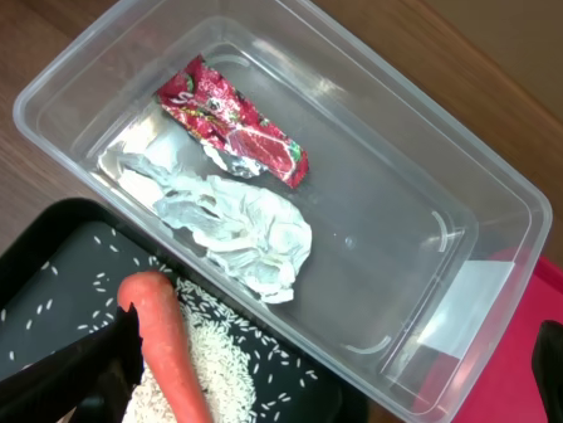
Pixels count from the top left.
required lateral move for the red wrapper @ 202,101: left
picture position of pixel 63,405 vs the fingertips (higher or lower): lower
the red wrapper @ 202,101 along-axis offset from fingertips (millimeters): 274
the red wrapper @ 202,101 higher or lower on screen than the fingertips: higher
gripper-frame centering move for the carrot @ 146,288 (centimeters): left 13 / down 11
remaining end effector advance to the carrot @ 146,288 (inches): 6
